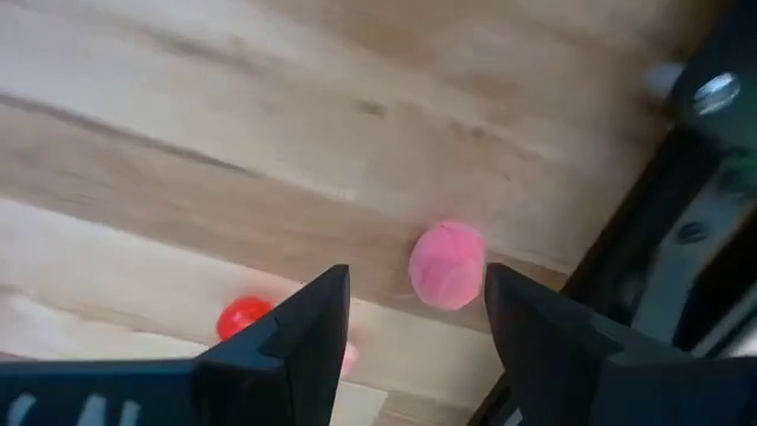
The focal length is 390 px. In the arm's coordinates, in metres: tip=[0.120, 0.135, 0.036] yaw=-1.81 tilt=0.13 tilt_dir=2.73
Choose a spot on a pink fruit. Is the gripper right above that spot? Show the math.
Pink fruit: pixel (447, 263)
Going straight down, the gripper lands at: (415, 200)
Offset right in the image ~ 0.014 m
Offset up in the image ~ -0.022 m
Image right, in the arm's axes = (cos(yaw), sin(yaw)) = (cos(-1.81), sin(-1.81)) = (-0.237, -0.972)
Image up, in the arm's axes = (-sin(yaw), cos(yaw)) = (0.972, -0.237)
Move = offset right * image right + offset up * image up = 0.014 * (-0.237, -0.972) + (-0.022) * (0.972, -0.237) = (-0.025, -0.008) m
Target = tip + move = (0.120, 0.135) + (-0.025, -0.008) = (0.095, 0.127) m
Distance to move = sqrt((-0.025)**2 + (-0.008)**2) = 0.026 m
Lined up (within 0.02 m)? 0.026 >= 0.02, so no
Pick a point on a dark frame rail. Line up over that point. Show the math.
Dark frame rail: pixel (662, 255)
Going straight down, the gripper lands at: (415, 200)
Offset right in the image ~ 0.088 m
Offset up in the image ~ -0.009 m
Image right, in the arm's axes = (cos(yaw), sin(yaw)) = (cos(-1.81), sin(-1.81)) = (-0.237, -0.972)
Image up, in the arm's axes = (-sin(yaw), cos(yaw)) = (0.972, -0.237)
Move = offset right * image right + offset up * image up = 0.088 * (-0.237, -0.972) + (-0.009) * (0.972, -0.237) = (-0.030, -0.083) m
Target = tip + move = (0.120, 0.135) + (-0.030, -0.083) = (0.090, 0.052) m
Distance to move = sqrt((-0.030)**2 + (-0.083)**2) = 0.088 m
Lined up already (within 0.02 m)? 0.088 >= 0.02, so no
